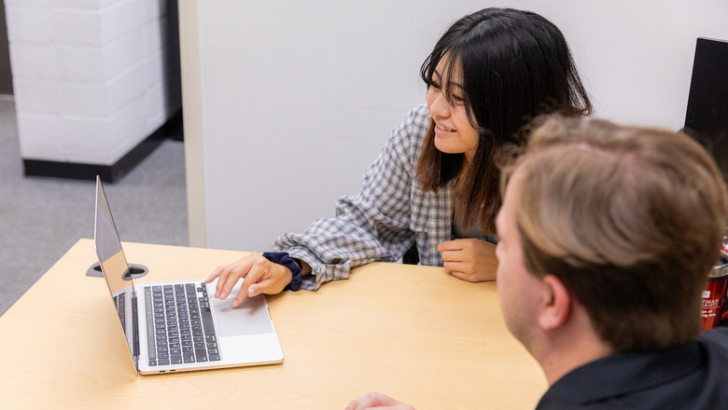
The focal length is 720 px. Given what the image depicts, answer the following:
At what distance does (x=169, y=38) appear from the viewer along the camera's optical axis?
3.60 meters

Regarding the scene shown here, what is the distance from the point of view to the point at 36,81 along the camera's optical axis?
9.84 ft

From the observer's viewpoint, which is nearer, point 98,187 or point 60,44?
point 98,187

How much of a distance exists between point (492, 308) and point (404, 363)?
0.23 m

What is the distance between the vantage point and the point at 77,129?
3.07 m

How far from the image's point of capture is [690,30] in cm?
187

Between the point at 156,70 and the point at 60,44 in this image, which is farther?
the point at 156,70

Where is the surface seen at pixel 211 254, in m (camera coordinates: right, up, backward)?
(-0.29, -0.10, -1.38)

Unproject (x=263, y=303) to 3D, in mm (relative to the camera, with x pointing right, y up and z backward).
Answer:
(-172, -168, -1227)

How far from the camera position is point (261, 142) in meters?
2.14

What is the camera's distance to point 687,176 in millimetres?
581

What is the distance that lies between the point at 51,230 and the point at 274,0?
4.67ft

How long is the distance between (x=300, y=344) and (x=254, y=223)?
1165 mm

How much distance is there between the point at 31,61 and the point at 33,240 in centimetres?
79

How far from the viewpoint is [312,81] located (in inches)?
80.4

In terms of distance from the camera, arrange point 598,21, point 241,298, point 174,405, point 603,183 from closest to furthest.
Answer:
point 603,183
point 174,405
point 241,298
point 598,21

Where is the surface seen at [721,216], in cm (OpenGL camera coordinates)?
(30, -1, -61)

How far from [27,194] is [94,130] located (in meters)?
0.39

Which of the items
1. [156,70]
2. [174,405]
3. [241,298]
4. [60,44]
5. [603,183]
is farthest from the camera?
[156,70]

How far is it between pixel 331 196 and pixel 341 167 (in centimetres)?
10

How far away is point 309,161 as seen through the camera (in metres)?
2.15

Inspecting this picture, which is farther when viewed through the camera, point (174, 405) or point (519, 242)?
point (174, 405)

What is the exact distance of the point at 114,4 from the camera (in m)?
2.99
